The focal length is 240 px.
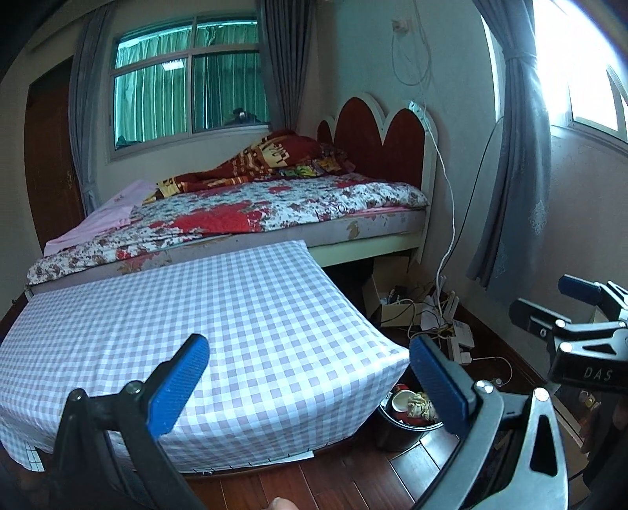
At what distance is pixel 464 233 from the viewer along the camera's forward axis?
2.945ft

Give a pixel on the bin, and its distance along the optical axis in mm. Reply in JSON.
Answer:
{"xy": [404, 425], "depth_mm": 399}

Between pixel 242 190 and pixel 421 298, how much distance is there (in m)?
1.03

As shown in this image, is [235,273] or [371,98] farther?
[371,98]

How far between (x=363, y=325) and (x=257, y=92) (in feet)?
8.15

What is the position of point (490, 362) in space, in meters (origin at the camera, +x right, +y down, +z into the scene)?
(0.769, 0.399, 0.733)

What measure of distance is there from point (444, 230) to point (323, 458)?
1.06 meters

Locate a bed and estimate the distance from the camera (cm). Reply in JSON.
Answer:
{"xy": [251, 212], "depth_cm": 81.4}

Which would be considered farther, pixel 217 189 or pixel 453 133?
pixel 217 189

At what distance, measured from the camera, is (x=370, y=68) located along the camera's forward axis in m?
1.14

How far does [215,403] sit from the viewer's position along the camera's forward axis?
28.6cm

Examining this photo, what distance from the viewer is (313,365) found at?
348mm

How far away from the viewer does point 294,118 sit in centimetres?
189.5

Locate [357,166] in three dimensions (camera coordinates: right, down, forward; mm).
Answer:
(347, -691, 1516)

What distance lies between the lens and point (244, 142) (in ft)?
6.26

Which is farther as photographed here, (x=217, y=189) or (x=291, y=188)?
(x=217, y=189)

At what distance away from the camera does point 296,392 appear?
306mm

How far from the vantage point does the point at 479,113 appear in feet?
2.08

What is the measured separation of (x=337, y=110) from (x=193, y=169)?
1.34 m
